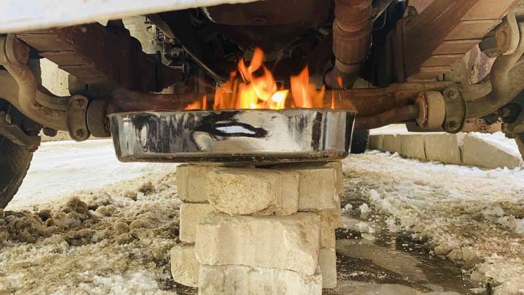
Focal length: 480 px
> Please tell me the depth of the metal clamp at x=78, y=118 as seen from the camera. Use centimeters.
101.2 centimeters.
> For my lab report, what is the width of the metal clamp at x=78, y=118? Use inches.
1.5 inches.
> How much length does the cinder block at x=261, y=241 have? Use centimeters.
19.4 centimeters.
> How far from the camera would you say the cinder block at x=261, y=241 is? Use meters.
0.769 meters.
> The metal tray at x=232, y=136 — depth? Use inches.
27.5 inches.
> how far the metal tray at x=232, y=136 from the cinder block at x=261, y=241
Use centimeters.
18.5 centimeters.
